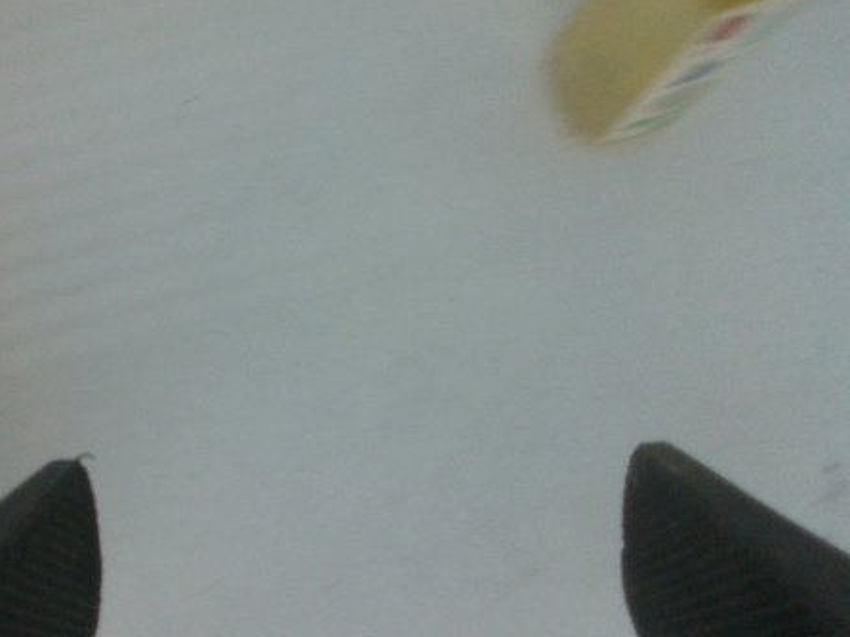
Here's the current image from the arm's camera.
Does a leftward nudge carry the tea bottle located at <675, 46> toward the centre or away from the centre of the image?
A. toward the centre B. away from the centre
A
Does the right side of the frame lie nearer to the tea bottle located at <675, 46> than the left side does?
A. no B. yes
B
